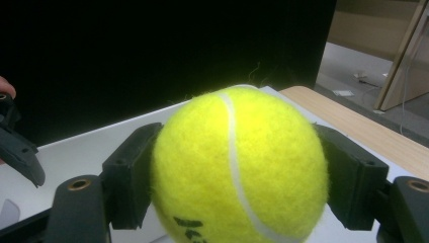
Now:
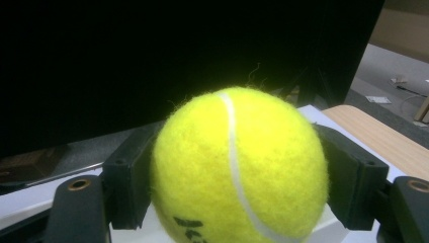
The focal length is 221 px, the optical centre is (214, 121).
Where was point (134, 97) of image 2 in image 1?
[114, 100]
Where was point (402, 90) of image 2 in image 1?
[363, 84]
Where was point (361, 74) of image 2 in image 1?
[328, 71]
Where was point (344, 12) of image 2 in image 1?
[303, 14]
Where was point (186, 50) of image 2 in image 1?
[162, 52]
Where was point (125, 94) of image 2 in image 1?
[106, 97]
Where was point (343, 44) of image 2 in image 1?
[305, 42]
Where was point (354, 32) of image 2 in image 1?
[314, 32]
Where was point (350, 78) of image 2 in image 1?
[315, 73]
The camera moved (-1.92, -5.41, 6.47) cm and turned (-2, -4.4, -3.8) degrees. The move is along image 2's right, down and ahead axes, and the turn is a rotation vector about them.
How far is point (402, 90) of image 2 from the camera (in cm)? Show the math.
In image 1: (363, 84)
Lens distortion: small
Without the rotation = (363, 84) rotated by (2, 4.4, 3.8) degrees = (393, 85)
Disparity in x = 393 − 402 = -9 px, too small to triangulate
Estimated depth ≈ 166.0 cm
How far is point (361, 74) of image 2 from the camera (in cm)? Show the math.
In image 1: (328, 71)
Lens distortion: small
Without the rotation = (328, 71) rotated by (2, 4.4, 3.8) degrees = (355, 69)
Disparity in x = 355 − 361 = -6 px, too small to triangulate
Estimated depth ≈ 191.1 cm
